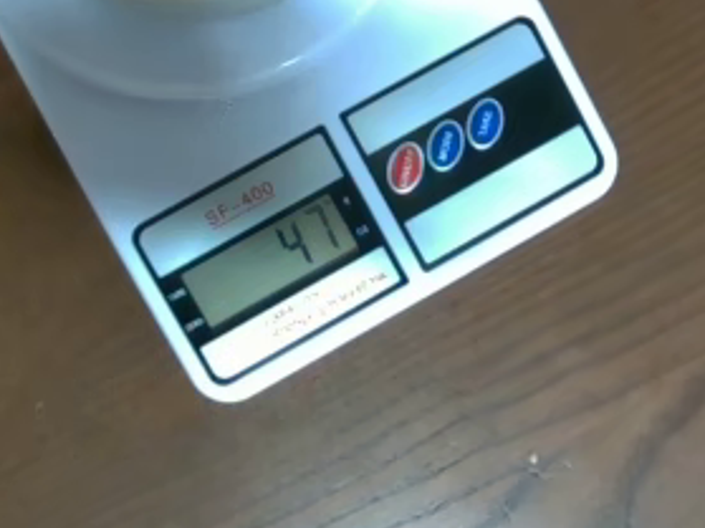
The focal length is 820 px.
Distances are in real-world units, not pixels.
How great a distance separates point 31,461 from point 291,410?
0.085 m

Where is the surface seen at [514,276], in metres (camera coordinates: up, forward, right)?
(-0.004, 0.272, 0.053)

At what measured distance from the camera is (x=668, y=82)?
0.922 feet

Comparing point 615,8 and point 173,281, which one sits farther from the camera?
point 615,8

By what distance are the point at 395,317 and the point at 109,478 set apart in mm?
105

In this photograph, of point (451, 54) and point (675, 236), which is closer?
point (451, 54)

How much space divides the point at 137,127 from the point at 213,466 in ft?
0.357

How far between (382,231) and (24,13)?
0.391ft

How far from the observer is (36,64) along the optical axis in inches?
9.57

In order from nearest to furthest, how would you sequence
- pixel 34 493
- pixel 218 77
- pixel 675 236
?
pixel 218 77
pixel 34 493
pixel 675 236

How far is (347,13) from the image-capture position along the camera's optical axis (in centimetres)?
24.1

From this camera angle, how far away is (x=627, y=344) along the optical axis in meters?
0.273

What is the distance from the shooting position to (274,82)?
0.809 feet

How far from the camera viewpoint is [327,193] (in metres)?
0.251

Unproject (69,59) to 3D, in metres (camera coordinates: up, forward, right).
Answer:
(0.057, 0.224, -0.078)

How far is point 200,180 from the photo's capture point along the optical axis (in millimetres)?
246

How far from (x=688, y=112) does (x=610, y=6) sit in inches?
1.76

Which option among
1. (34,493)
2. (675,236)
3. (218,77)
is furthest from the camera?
(675,236)

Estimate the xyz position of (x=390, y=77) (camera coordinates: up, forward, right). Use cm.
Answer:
(5.7, 25.3, 1.1)

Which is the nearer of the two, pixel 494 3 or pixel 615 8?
pixel 494 3

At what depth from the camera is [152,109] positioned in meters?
0.246

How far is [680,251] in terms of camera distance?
0.276m

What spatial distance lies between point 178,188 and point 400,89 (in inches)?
2.92
